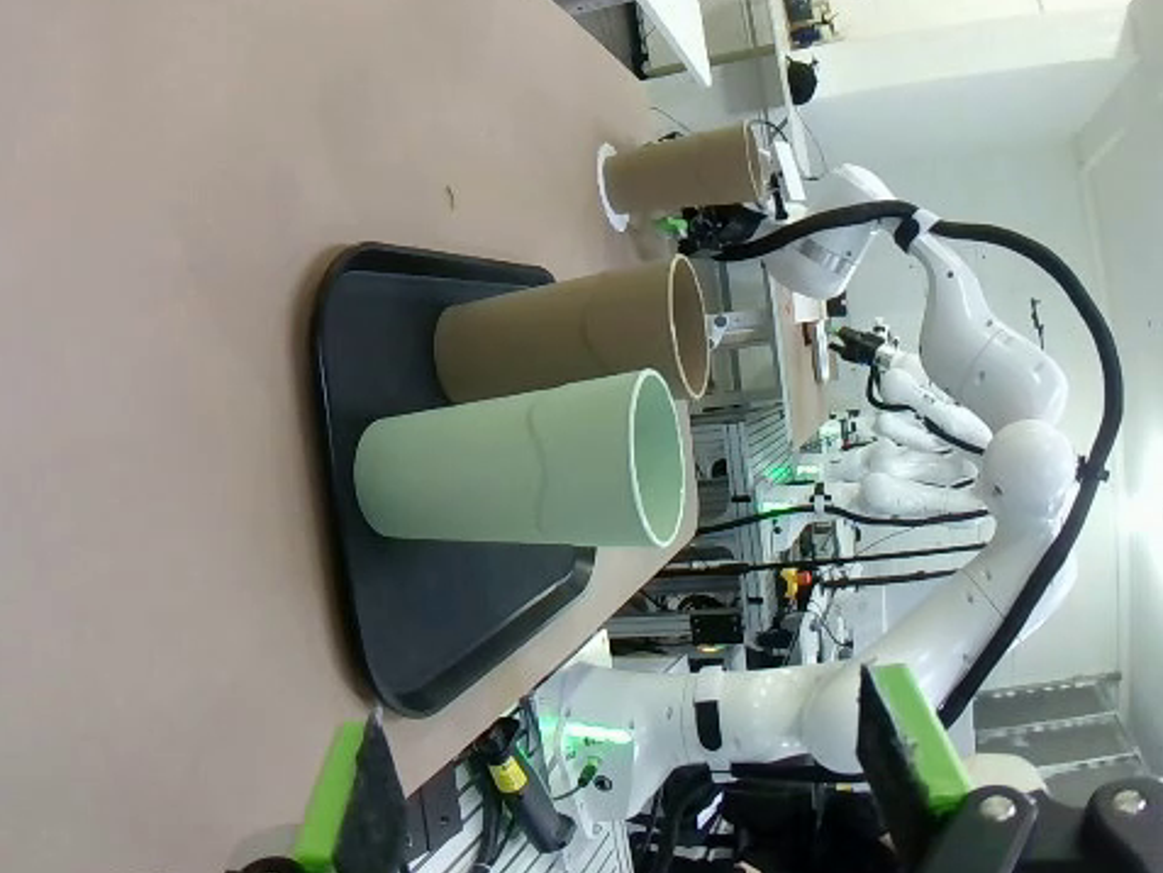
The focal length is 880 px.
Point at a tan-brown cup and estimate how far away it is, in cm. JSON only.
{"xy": [620, 320], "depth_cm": 48.1}
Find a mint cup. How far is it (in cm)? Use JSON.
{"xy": [571, 464], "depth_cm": 38.6}
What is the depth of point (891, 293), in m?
4.816
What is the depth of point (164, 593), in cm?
30.8
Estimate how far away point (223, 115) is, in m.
0.368
